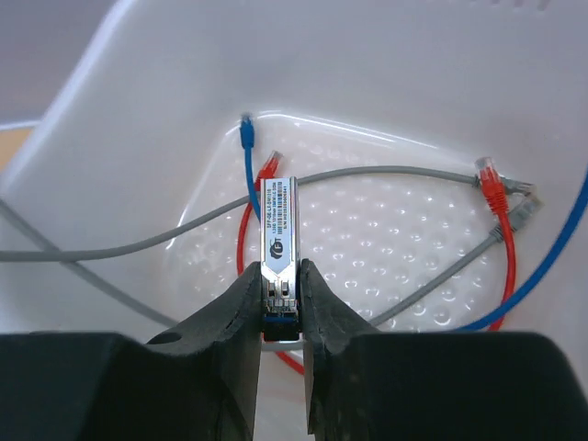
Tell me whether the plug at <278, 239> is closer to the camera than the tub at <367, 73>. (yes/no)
yes

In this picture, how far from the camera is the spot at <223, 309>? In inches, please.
3.7 in or so.

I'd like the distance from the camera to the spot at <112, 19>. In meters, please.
It's about 0.229 m away.

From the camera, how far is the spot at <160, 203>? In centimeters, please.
The camera is 30.5 cm from the spot at <160, 203>.

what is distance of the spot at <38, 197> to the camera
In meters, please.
The depth is 0.218 m.

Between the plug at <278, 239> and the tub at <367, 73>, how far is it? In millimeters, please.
Straight line: 207 mm.

